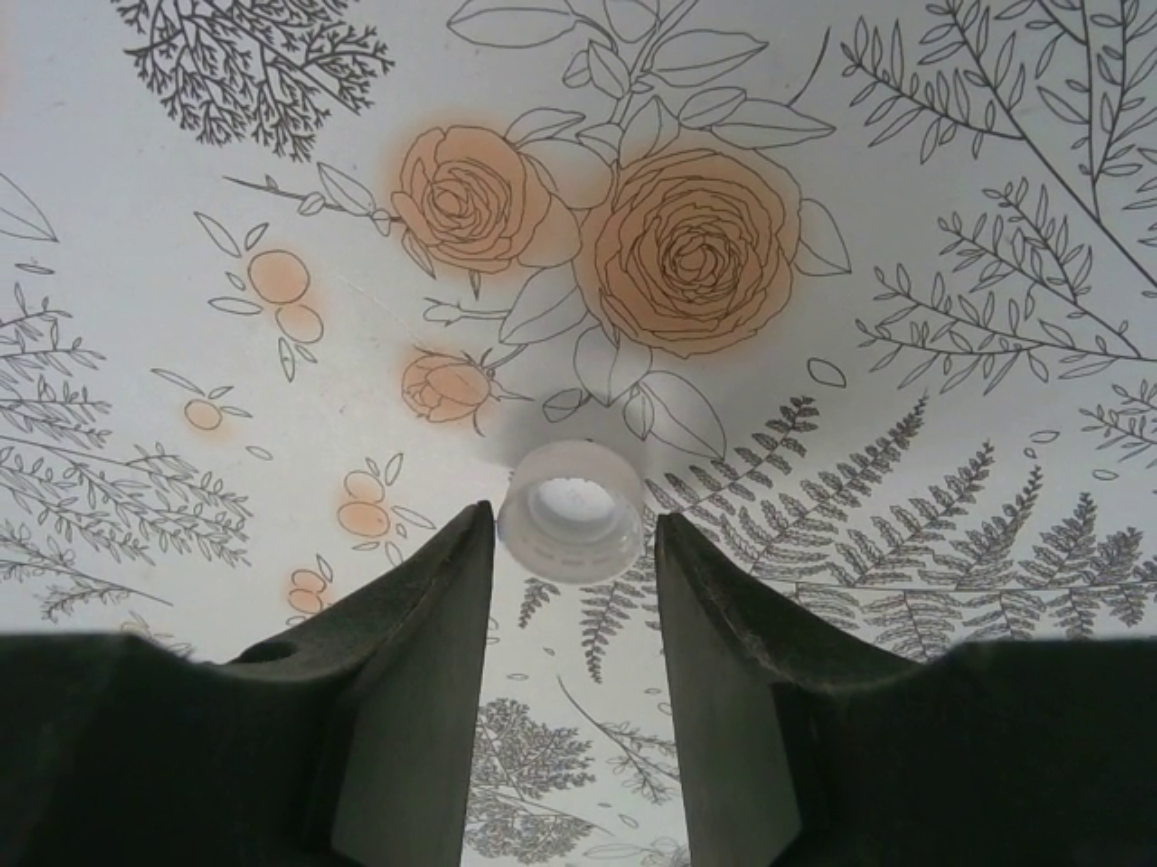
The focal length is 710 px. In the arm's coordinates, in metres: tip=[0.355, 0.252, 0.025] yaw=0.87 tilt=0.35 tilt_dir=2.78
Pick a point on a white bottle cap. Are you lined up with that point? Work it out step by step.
White bottle cap: pixel (572, 510)
Spot straight below the gripper: (573, 521)
Error right in the picture ≈ 0.000 m
Error up in the picture ≈ 0.004 m
Picture right, in the arm's axes = (cos(yaw), sin(yaw)) = (cos(0.87), sin(0.87)) = (0.645, 0.764)
Picture up, in the arm's axes = (-sin(yaw), cos(yaw)) = (-0.764, 0.645)
Move = error right * picture right + error up * picture up = 0.000 * (0.645, 0.764) + 0.004 * (-0.764, 0.645) = (-0.003, 0.003) m
Target = tip + move = (0.355, 0.252) + (-0.003, 0.003) = (0.352, 0.255) m
Length of the move = sqrt((-0.003)^2 + 0.003^2) = 0.004 m
Lined up (within 0.02 m)? 0.004 < 0.02, so yes
